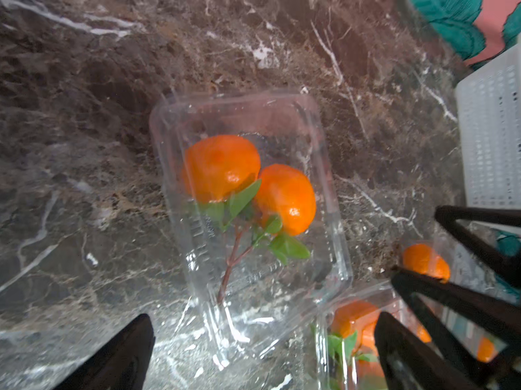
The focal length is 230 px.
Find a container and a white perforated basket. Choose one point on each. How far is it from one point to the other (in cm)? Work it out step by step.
Container: pixel (272, 297), depth ≈ 23.8 cm
White perforated basket: pixel (507, 97), depth ≈ 39.6 cm
Difference across the image ≈ 49.2 cm
Depth difference = 39.6 - 23.8 = 15.8 cm
Total distance = √(difference across the image² + depth difference²) = √(49.2² + 15.8²) = 51.7 cm
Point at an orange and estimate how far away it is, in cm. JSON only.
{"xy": [221, 167], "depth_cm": 15.4}
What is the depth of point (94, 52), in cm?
17.0
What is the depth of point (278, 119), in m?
0.25
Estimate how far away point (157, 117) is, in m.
0.19
